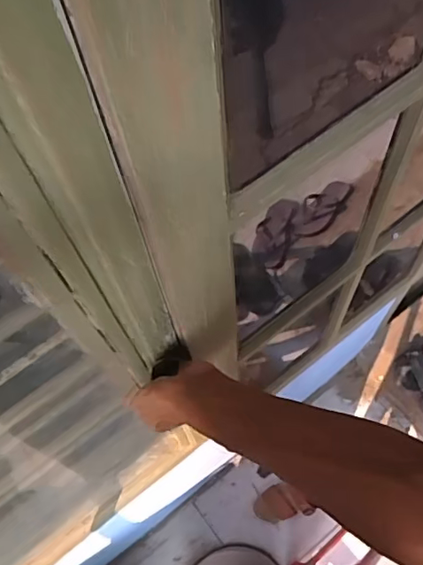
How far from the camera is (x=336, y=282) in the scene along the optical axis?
745 millimetres

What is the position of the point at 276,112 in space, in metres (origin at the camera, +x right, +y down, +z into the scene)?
(0.272, -0.699, 2.347)

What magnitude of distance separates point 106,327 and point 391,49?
2232mm

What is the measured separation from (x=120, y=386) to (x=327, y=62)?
209.7cm

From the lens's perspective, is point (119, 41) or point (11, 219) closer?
point (119, 41)

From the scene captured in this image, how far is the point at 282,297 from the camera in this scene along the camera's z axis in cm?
183.8

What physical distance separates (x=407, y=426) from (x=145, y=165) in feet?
4.923

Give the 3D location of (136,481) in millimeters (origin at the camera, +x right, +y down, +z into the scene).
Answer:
(-140, 373, 1021)

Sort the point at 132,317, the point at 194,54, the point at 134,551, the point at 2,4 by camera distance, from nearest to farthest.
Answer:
the point at 2,4 → the point at 194,54 → the point at 132,317 → the point at 134,551

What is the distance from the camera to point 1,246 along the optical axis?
1.100 ft

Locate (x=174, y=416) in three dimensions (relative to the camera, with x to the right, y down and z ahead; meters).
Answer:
(-0.032, 0.117, 0.479)

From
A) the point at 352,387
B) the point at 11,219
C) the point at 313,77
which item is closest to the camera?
the point at 11,219

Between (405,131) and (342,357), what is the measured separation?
121.8 centimetres

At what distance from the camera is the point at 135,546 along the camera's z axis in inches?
57.78

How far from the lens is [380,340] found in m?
1.645

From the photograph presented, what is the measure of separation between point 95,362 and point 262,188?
0.778 feet

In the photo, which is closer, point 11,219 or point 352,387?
point 11,219

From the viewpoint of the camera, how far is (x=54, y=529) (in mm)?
947

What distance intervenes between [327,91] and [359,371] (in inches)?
49.84

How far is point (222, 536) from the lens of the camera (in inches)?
58.77

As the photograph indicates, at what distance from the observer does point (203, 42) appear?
10.38 inches

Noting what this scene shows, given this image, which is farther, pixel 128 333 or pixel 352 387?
pixel 352 387

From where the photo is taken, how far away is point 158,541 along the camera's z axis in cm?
147.2
